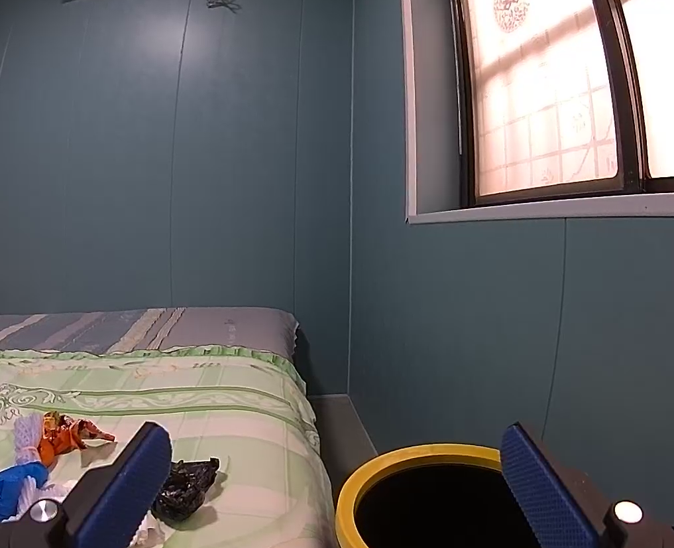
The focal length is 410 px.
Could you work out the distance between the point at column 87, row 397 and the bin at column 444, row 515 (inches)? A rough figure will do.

28 in

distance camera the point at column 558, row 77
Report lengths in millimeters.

705 mm

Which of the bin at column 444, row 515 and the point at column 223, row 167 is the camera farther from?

The point at column 223, row 167

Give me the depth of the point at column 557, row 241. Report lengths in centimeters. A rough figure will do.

51 cm

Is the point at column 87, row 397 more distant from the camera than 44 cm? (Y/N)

Y

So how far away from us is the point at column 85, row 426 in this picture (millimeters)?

488 mm

